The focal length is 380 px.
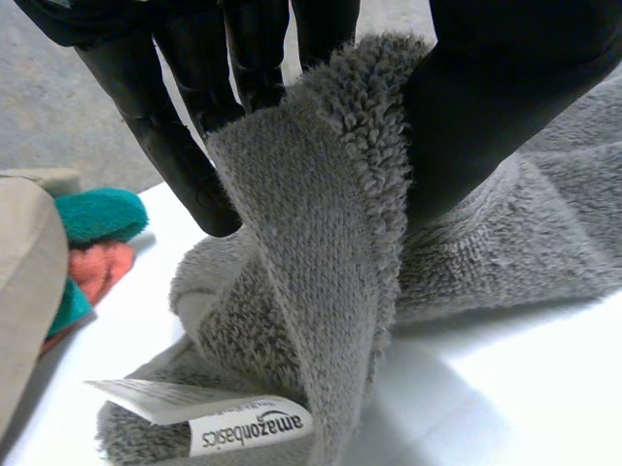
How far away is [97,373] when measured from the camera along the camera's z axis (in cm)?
22.5

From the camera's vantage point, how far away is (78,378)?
225 mm

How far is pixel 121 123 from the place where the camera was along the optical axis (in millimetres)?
542

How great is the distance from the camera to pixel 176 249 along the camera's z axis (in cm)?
33.2

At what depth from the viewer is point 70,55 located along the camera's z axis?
0.49 meters

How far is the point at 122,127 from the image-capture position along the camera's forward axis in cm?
54.5

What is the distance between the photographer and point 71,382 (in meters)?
0.22
